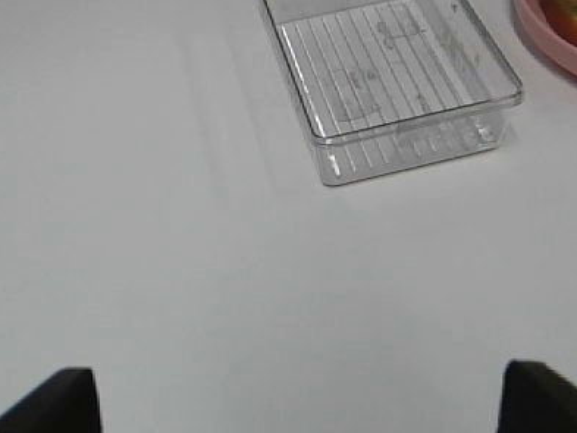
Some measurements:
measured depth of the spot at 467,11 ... 49 centimetres
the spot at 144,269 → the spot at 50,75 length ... 20 centimetres
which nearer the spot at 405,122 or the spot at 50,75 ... The spot at 405,122
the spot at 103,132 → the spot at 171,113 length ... 5 centimetres
